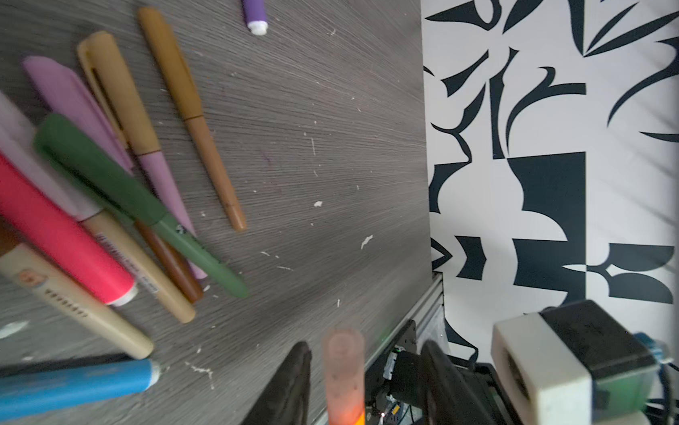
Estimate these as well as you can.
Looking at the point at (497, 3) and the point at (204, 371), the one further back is the point at (497, 3).
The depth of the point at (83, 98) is 14 centimetres.
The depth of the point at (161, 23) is 17 centimetres.
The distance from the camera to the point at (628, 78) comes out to 42 centimetres.
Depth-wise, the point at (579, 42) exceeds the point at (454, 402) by 39 centimetres.
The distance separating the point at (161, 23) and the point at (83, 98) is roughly 6 centimetres.
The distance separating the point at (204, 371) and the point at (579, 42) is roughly 72 centimetres.
